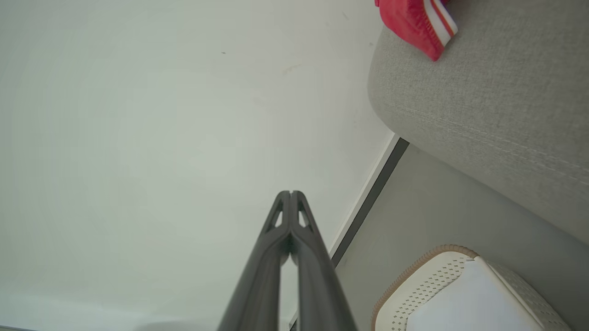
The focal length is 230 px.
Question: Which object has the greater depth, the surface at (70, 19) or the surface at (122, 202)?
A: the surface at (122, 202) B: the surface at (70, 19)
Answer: A

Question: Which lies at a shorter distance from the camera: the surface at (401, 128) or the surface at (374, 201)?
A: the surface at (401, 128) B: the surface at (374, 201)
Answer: A

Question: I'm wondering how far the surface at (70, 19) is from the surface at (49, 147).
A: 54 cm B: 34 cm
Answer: B

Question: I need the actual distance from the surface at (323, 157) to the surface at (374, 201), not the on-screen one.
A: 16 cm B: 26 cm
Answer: B

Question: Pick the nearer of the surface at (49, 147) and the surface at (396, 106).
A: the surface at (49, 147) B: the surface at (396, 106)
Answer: B

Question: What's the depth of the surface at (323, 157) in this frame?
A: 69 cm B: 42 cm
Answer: A

